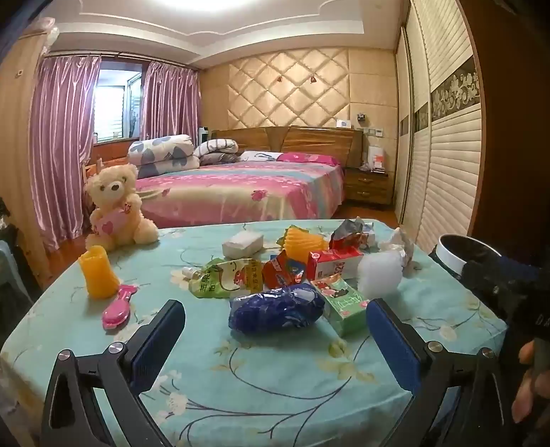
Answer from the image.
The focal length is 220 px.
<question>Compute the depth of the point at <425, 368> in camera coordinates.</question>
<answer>0.056 m.</answer>
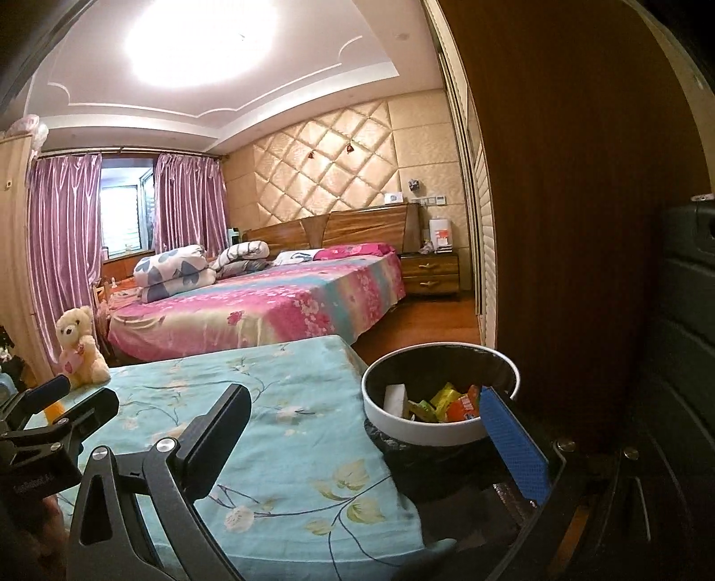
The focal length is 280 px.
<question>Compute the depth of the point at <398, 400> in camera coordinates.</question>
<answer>0.320 m.</answer>
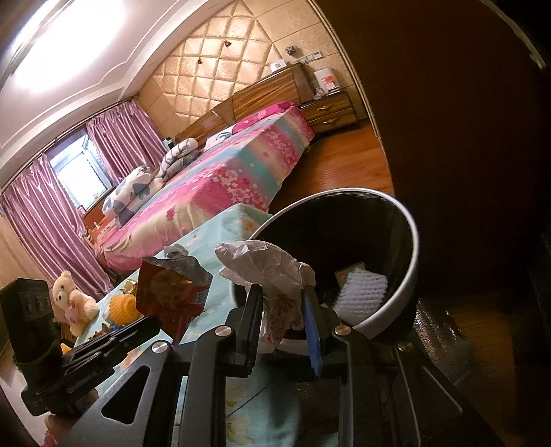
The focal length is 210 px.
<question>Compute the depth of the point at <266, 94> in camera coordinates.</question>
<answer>1.917 m.</answer>
